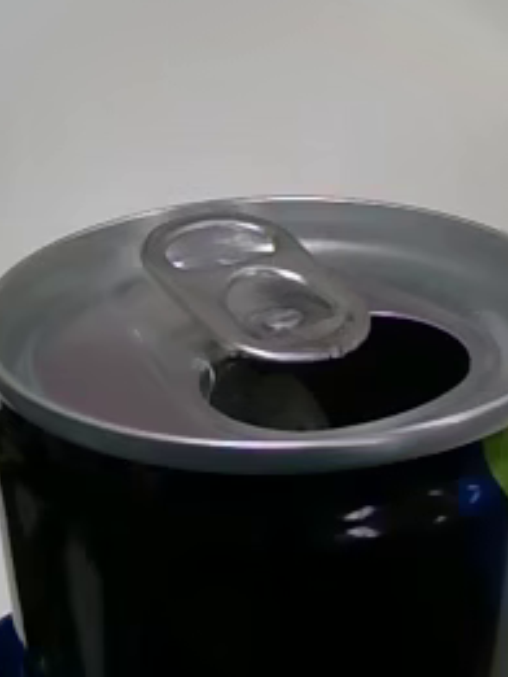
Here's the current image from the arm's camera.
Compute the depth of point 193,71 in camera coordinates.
444 millimetres

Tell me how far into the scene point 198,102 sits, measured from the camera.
437 millimetres

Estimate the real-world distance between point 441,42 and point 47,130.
176 millimetres

